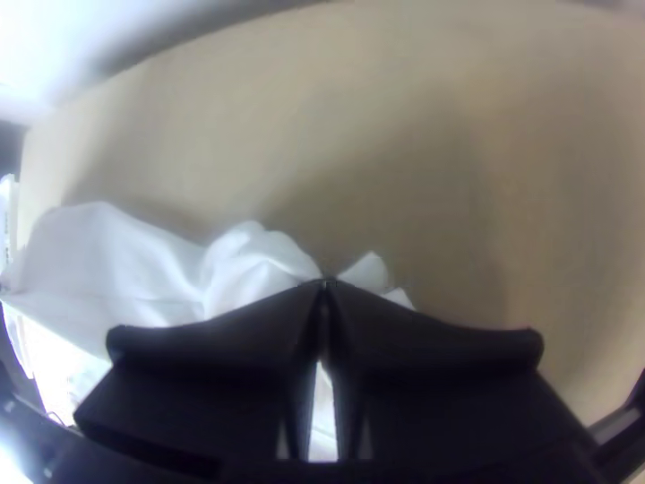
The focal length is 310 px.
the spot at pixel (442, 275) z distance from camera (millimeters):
178
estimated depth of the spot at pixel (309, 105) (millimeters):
203
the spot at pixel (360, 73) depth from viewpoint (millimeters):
190
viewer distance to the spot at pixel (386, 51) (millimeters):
183
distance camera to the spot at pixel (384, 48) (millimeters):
183
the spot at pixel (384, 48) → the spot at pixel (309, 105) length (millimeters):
69
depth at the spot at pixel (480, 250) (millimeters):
169
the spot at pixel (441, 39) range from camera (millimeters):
169
